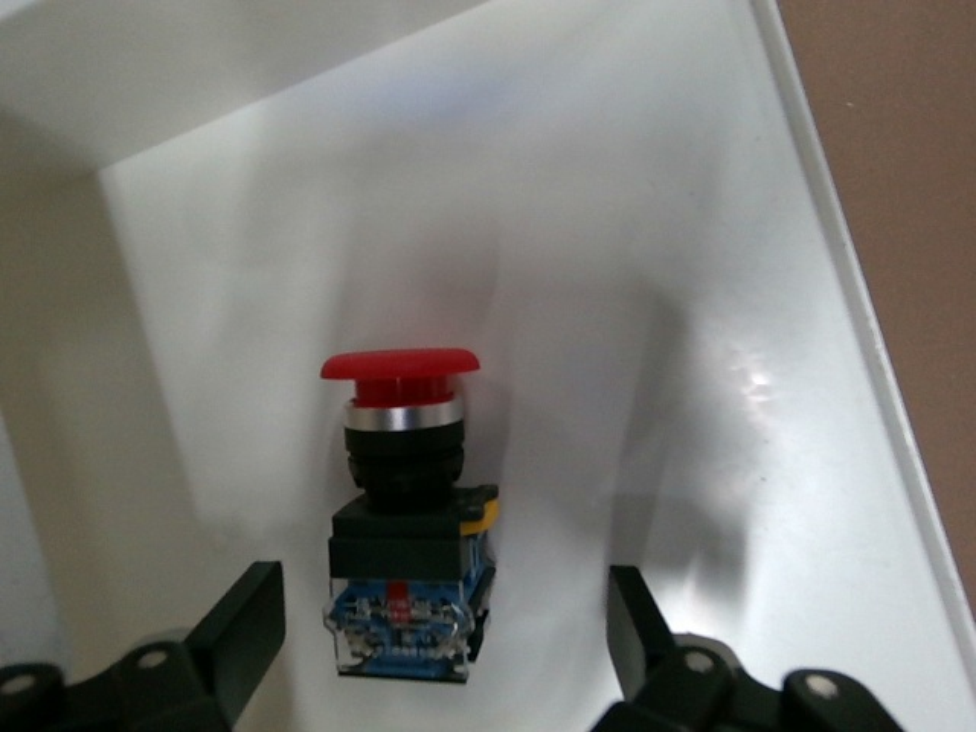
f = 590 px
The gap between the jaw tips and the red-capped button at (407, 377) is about 64 millimeters.
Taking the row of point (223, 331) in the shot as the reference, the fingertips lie below it.
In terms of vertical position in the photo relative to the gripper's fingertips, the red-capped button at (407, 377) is further up.
